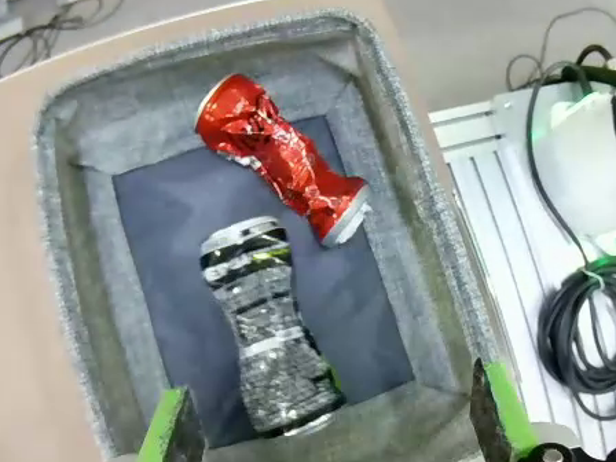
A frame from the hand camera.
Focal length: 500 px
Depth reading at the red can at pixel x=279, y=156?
30.9 centimetres.
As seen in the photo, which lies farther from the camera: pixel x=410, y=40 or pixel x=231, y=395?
Pixel x=410, y=40.
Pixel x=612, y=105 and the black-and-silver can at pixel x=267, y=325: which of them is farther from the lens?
Pixel x=612, y=105.
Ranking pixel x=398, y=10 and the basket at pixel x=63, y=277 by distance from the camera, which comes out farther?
Pixel x=398, y=10.
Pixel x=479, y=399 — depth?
12.5 centimetres.
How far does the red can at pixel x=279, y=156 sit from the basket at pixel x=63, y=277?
14.9 centimetres.
